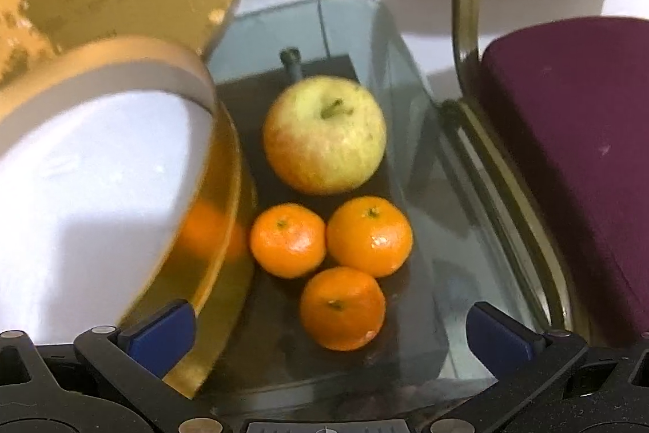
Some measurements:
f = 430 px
[INFO] the apple at (325, 134) - width: 8 centimetres
[INFO] real distance the maroon chair at (637, 146) to the apple at (325, 134): 25 centimetres
[INFO] the apple at (325, 134) depth (from camera): 25 centimetres
